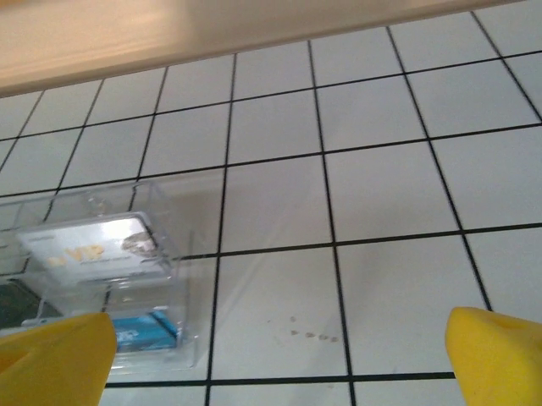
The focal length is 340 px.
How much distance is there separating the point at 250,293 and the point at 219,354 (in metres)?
0.05

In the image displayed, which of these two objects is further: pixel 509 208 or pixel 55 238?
pixel 509 208

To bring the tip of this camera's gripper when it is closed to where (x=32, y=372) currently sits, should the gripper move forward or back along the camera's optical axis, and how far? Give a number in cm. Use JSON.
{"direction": "back", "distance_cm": 2.8}

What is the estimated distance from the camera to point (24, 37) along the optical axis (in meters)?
0.47

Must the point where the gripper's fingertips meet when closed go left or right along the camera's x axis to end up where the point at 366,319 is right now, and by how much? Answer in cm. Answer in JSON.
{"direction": "right", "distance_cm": 6.7}

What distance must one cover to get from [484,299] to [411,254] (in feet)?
0.18

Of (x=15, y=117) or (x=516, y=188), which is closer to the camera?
(x=516, y=188)

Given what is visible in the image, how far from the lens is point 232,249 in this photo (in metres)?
0.29

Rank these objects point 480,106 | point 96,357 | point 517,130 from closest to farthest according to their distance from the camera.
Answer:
point 96,357 < point 517,130 < point 480,106

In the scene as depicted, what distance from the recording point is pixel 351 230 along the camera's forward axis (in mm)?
279

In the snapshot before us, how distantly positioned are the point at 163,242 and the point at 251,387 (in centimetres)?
11.8

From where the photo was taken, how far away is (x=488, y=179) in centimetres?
28.1

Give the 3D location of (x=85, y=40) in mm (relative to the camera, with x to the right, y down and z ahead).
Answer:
(-261, -235, 467)

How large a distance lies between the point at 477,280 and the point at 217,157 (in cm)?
25.7

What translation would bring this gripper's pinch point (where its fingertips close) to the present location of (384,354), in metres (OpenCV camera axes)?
(0.075, 0.066, 0.132)

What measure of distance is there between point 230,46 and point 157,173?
0.23 metres

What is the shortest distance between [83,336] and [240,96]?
0.36 meters

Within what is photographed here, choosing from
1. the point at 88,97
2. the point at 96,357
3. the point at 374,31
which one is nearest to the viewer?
the point at 96,357

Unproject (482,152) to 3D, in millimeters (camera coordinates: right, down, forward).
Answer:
(189, -48, 296)

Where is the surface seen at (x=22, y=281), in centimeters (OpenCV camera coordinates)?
(-17.0, 5.1, 22.6)

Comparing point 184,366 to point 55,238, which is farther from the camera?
point 184,366

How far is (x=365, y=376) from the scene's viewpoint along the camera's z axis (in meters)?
0.22

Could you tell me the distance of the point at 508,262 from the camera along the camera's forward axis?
0.24 metres

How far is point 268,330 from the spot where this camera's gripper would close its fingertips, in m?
0.17

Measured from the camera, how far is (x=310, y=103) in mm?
371

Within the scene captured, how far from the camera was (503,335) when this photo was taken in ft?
0.24

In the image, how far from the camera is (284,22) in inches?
17.56
